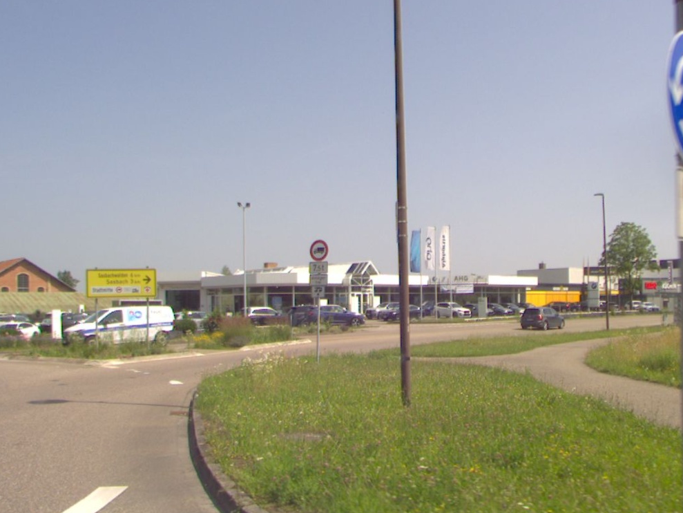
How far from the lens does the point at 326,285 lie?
62.6ft

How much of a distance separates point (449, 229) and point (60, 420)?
50.8 meters

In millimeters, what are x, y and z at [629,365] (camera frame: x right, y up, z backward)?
(7140, -2589, -16330)

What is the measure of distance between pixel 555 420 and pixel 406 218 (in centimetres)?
353

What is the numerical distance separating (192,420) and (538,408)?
15.7 feet

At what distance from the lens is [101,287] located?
80.6 feet

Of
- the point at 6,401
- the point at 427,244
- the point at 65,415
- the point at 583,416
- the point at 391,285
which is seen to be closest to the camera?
the point at 583,416

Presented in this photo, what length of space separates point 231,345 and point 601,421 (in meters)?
22.1

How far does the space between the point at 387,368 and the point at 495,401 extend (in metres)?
6.46

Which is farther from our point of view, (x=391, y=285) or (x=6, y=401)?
(x=391, y=285)

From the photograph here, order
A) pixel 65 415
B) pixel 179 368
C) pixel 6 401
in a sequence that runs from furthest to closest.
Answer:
1. pixel 179 368
2. pixel 6 401
3. pixel 65 415

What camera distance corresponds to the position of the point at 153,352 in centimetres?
2400

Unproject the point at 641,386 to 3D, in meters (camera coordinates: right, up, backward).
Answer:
(5.96, -2.48, -13.05)

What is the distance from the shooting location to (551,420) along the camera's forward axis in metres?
8.62

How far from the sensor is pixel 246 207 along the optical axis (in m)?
53.1

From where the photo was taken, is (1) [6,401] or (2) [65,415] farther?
(1) [6,401]

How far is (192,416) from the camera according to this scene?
966cm

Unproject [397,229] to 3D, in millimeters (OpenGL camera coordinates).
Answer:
(847, 382, -10171)

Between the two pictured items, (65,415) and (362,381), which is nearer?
(65,415)

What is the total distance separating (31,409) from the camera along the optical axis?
10.5m

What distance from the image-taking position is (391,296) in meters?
79.2

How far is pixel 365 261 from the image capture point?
72.3 metres

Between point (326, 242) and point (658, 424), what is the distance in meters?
12.3
